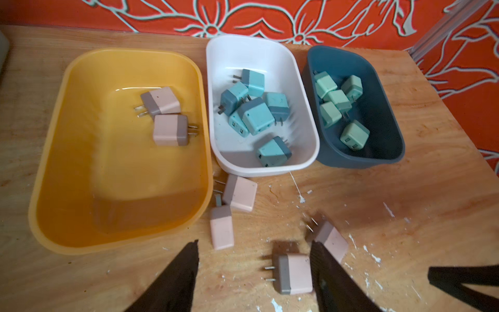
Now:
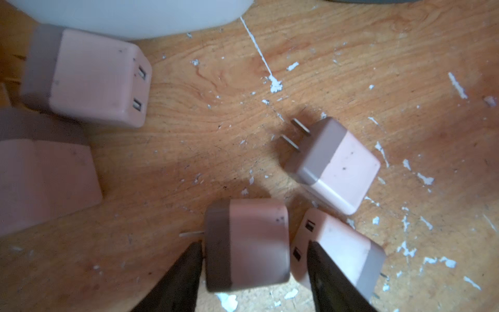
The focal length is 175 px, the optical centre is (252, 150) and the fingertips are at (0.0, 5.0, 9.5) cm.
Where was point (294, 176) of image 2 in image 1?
[310, 244]
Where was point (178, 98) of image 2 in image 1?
[262, 200]
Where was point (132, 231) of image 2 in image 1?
[239, 261]
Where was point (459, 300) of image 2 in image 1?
out of view
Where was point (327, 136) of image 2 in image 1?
[325, 228]
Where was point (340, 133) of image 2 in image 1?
[330, 227]
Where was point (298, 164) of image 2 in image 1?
[312, 239]
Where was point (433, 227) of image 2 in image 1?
[383, 288]
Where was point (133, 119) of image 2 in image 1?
[251, 210]
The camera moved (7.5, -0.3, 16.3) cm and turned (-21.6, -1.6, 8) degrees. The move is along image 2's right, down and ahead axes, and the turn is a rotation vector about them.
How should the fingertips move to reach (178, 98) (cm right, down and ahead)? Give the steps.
Same point in image 1: (262, 200)
Lens distortion: small
Without the rotation = (262, 200) rotated by (21.6, 1.6, -8) degrees = (269, 131)
Parallax in x = 269 - 178 = 91 px
Pixels from centre = 269 - 252 = 17 px
Depth = (focal length * move right - pixels from centre * move ahead) / parallax = (175 * 7.5 - 17 * 16.3) / 91 = (1312.5 - 277.1) / 91 = 1035.4 / 91 = 11.4 cm
Right of the camera ~ -4.8 cm
Down from the camera ~ -3.2 cm
From the fingertips = (right, down, depth) - fingertips = (-4.8, -3.2, 11.4) - (0.0, 5.0, 9.5) = (-4.8, -8.2, 1.9) cm
Between the fingers? no
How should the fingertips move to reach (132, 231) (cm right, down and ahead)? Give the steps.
Same point in image 1: (239, 261)
Lens distortion: small
Without the rotation = (239, 261) rotated by (21.6, 1.6, -8) degrees = (255, 184)
Parallax in x = 255 - 132 = 123 px
Pixels from centre = 255 - 252 = 3 px
Depth = (focal length * move right - pixels from centre * move ahead) / parallax = (175 * 7.5 - 3 * 16.3) / 123 = (1312.5 - 48.9) / 123 = 1263.6 / 123 = 10.3 cm
Right of the camera ~ -7.1 cm
Down from the camera ~ 4.4 cm
From the fingertips = (right, down, depth) - fingertips = (-7.1, 4.4, 10.3) - (0.0, 5.0, 9.5) = (-7.1, -0.6, 0.8) cm
Between the fingers? no
